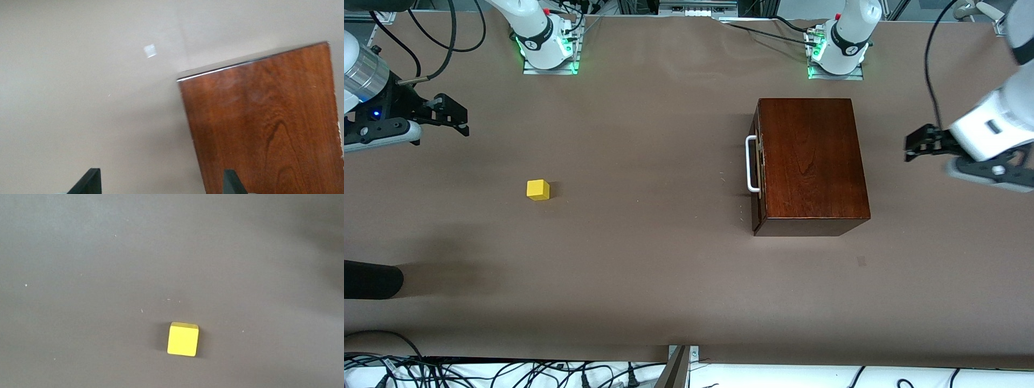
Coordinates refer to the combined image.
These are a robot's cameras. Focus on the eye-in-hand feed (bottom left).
Set the gripper width for the block @ (183,340): how wide is it? [millimeters]
Answer:
52 millimeters
Looking at this photo, what's the depth of the block @ (183,340)? [millimeters]
Answer:
531 millimeters
